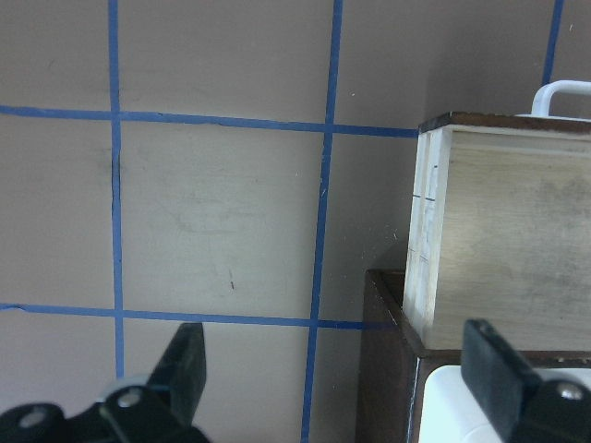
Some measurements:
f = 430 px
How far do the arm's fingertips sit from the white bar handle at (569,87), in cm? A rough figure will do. About 30 cm straight-line.
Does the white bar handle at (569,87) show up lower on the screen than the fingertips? No.
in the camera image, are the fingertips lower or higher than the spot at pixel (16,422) In the camera image, the fingertips appear higher than the spot at pixel (16,422).
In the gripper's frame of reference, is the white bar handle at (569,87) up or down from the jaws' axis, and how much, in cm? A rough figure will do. The gripper should go 10 cm up.
